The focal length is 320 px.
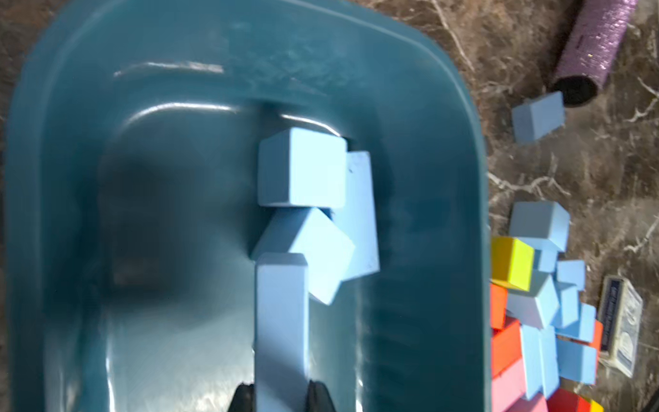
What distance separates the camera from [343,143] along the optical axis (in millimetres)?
148

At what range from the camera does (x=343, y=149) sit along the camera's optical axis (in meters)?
0.148

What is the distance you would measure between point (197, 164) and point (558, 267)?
335mm

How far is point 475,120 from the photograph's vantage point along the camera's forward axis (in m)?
0.146

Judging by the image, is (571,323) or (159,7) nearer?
(159,7)

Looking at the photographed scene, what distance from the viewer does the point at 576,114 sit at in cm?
40.0

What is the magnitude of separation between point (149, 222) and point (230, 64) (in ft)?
0.220

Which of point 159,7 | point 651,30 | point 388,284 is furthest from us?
point 651,30

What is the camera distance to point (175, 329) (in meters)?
0.128

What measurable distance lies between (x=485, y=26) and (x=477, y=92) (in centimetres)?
5.3

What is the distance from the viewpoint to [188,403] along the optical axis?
0.131 meters

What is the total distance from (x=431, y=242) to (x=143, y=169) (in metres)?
0.130

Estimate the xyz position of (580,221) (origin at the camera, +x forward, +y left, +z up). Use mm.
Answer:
(405, -267, -17)

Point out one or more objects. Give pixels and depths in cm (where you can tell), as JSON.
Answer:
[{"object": "blue blocks", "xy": [303, 167], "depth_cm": 13.5}, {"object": "teal tray", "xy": [41, 235]}, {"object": "held blue brick", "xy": [282, 323], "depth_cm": 8.5}]

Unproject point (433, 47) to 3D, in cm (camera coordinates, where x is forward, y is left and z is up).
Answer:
(12.8, -3.6, 5.4)

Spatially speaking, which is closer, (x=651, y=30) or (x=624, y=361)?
(x=624, y=361)

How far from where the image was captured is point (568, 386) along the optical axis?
382 mm

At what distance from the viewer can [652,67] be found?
0.574 metres
